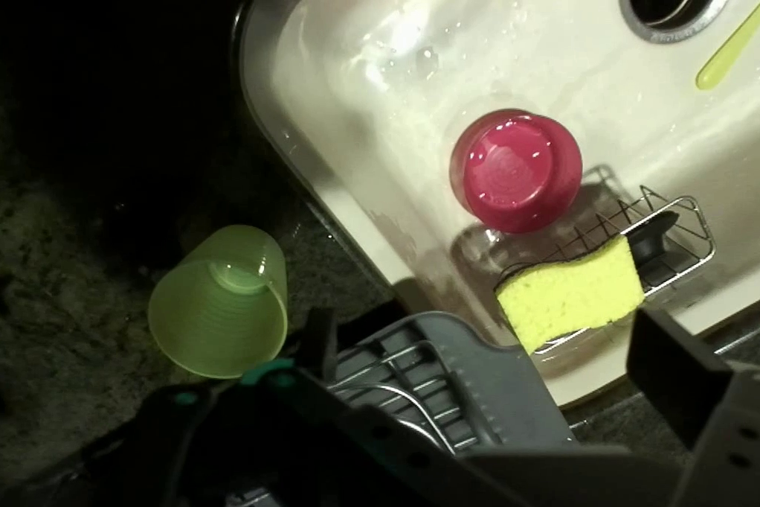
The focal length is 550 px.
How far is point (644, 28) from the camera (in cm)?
54.1
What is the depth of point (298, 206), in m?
0.364
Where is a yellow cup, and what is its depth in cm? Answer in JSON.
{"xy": [225, 312], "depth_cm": 31.2}
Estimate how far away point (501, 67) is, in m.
0.542
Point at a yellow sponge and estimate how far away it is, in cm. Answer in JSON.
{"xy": [570, 293], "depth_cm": 46.1}
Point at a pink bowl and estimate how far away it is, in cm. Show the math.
Pixel: (515, 172)
Opposite edges: (452, 153), (578, 190)
Span in the image = sqrt((578 - 452)^2 + (190 - 153)^2) = 131 px
Actual span: about 13.3 cm
Distance from the camera = focal length * actual span / span in the image = 550 * 13.3 / 131 = 55.8 cm
